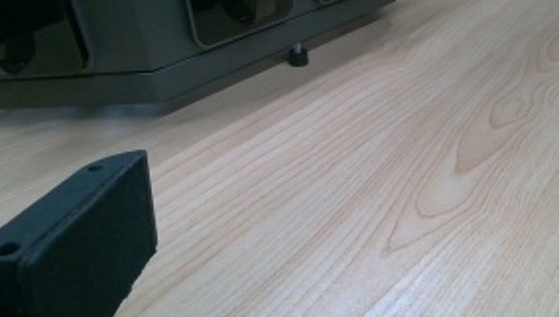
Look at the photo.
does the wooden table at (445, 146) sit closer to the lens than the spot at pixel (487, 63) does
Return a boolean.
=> True
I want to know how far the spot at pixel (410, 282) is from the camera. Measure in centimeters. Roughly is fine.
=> 17cm.
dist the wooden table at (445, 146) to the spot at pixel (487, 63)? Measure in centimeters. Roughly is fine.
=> 12cm.
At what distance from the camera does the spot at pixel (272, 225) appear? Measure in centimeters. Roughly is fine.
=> 20cm.
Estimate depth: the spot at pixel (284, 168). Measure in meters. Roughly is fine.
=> 0.23m.
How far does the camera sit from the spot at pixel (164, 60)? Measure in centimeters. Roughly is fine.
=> 24cm.
